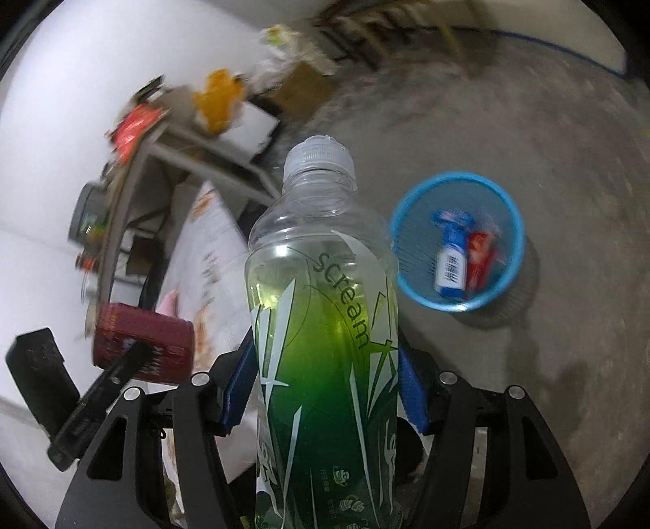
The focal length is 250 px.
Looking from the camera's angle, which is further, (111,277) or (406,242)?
(111,277)

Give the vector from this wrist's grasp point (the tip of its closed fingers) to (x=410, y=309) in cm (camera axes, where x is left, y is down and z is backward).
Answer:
(-22.8, 7.0, -48.6)

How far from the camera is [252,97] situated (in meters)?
1.300

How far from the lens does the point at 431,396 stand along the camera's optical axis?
0.067 metres

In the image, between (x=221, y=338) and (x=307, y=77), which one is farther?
(x=307, y=77)

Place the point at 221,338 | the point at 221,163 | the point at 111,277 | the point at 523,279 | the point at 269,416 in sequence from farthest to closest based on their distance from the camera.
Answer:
the point at 221,163 → the point at 111,277 → the point at 523,279 → the point at 221,338 → the point at 269,416

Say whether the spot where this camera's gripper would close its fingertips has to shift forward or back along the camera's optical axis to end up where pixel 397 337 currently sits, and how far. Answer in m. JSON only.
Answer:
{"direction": "back", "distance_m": 0.035}

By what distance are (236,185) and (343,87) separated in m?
0.855

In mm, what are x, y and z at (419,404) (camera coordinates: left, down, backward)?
(-31, 43, -67)

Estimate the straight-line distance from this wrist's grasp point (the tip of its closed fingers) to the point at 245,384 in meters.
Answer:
0.054

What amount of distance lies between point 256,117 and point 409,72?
0.965 metres

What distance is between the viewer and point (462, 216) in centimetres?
44.0

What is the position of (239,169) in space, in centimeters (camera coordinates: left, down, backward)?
(53.5, -64.5, -146.6)

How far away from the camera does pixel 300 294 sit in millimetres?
80

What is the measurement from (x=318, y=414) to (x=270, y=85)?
146.1 cm

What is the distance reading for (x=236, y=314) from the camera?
0.282 m

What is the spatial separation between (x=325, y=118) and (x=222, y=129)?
70.6cm

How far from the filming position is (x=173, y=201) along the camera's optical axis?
1241 mm

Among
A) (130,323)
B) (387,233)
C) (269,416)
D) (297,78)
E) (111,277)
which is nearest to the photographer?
(269,416)

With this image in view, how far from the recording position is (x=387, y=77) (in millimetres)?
895

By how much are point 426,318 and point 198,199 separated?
0.647 metres

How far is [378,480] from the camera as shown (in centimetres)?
6.5

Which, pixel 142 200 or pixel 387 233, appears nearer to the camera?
pixel 387 233

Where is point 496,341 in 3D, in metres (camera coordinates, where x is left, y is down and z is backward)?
(-0.388, 0.161, -0.439)

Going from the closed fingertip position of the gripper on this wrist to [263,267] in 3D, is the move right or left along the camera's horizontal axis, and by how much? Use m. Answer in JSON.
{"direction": "left", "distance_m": 0.022}

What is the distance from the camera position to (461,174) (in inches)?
14.87

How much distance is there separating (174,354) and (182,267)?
0.402 metres
